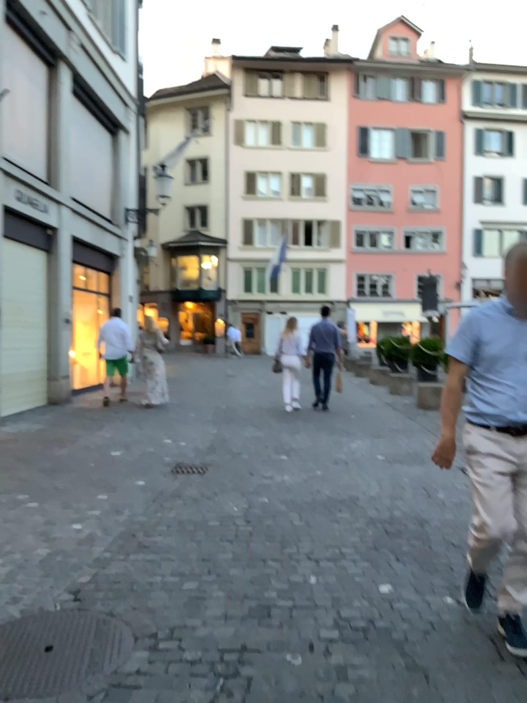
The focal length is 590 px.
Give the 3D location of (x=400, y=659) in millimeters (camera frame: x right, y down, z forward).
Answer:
(550, 1253, 2332)

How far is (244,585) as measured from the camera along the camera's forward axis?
10.00ft

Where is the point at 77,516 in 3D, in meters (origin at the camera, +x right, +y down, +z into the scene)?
(-1.33, 1.23, 4.19)

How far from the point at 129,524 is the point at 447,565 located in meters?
2.09

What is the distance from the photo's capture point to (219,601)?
9.41 ft

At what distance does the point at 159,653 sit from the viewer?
243cm

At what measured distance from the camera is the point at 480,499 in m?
2.52

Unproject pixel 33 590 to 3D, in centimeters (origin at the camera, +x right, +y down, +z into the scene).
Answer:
(-119, 128, 305)

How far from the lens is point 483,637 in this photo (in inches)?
99.3

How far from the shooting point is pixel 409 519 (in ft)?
13.5

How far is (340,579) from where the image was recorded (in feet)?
10.2

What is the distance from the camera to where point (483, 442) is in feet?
8.34

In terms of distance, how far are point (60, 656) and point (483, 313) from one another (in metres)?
2.33

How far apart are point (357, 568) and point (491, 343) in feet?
4.94

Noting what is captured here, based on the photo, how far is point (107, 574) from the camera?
3238 mm
